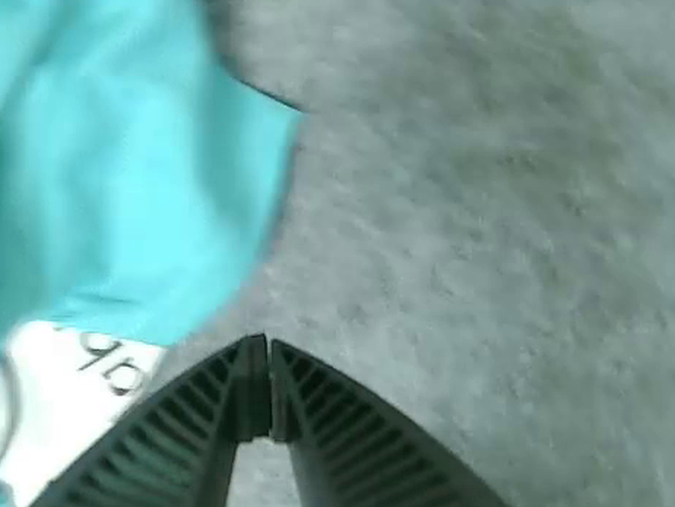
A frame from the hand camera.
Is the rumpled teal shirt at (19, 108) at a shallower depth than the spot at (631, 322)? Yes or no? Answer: yes
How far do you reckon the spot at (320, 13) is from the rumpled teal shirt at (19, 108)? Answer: 4.5 inches
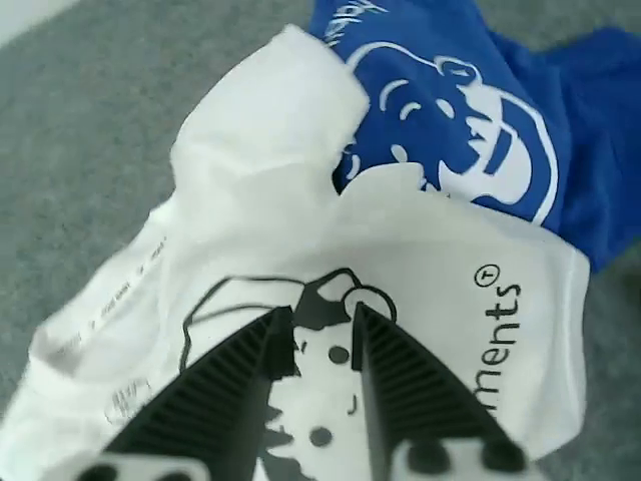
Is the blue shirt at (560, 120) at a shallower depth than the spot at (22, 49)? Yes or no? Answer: yes
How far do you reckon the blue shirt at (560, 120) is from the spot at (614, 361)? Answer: 5.8 inches
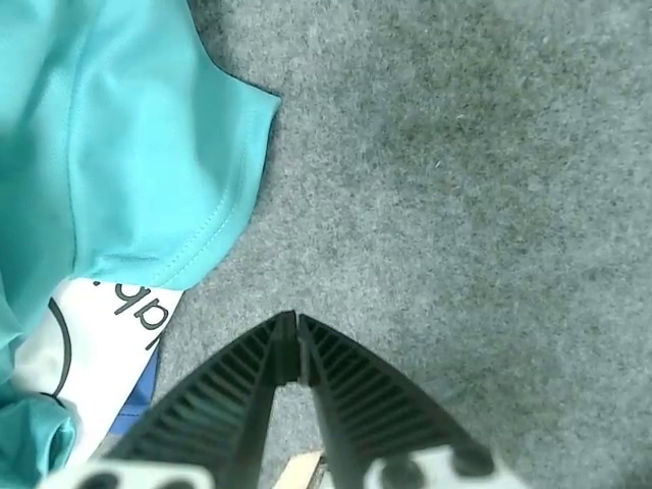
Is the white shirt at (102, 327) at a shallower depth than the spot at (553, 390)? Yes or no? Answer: yes
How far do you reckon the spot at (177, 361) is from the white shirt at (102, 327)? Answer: 2.0 inches
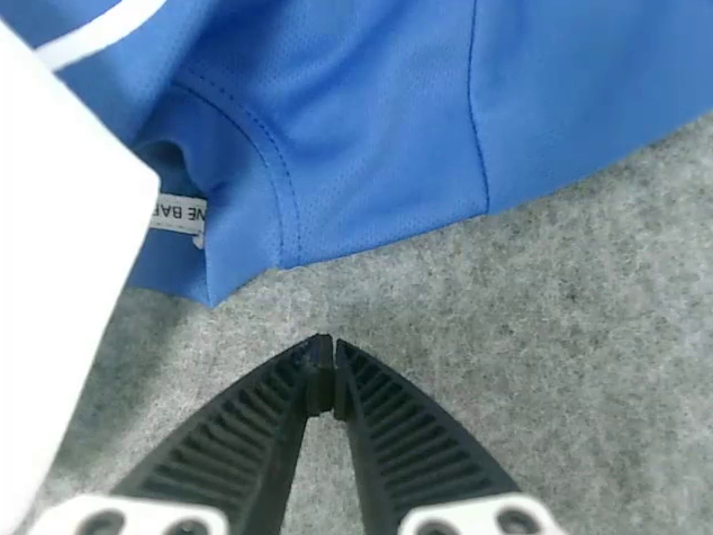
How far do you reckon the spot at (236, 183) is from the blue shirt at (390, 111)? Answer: 1.8 inches
